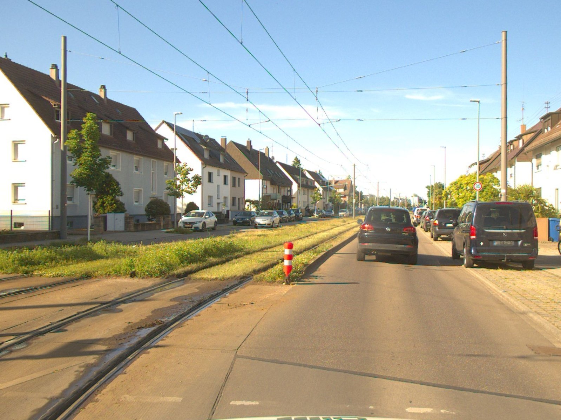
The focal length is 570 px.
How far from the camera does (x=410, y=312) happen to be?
8.79 meters

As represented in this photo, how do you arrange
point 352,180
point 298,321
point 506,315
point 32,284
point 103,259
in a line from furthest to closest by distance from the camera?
point 352,180 > point 103,259 > point 32,284 > point 506,315 > point 298,321

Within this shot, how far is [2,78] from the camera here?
39725 millimetres

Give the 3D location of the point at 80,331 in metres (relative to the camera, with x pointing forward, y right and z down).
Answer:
(6.92, -2.43, 1.40)

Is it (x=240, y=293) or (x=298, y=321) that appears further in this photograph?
(x=240, y=293)

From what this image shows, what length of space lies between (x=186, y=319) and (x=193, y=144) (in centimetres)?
6447

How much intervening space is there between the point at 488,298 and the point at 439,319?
2687 mm

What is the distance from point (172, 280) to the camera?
39.9 ft

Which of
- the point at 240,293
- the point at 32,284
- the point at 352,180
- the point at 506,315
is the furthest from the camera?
the point at 352,180

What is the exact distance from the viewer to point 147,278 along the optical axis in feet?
39.7

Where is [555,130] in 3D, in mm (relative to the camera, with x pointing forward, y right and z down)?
(42187, 20735, -5697)

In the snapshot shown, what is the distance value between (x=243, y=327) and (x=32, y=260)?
27.8ft

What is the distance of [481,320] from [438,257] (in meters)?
12.1

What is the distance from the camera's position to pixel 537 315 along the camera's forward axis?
8.83 m

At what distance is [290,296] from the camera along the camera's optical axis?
9.90 metres

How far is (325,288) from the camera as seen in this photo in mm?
11152

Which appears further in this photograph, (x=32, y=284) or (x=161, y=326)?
(x=32, y=284)

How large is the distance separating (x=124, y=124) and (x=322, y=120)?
31832 mm

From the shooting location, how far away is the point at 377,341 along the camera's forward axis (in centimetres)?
680

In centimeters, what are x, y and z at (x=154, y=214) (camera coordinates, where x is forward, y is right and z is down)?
(4851, -1070, 37)

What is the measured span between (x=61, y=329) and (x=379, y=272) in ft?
29.7

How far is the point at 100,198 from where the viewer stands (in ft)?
132

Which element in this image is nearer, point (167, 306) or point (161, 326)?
point (161, 326)
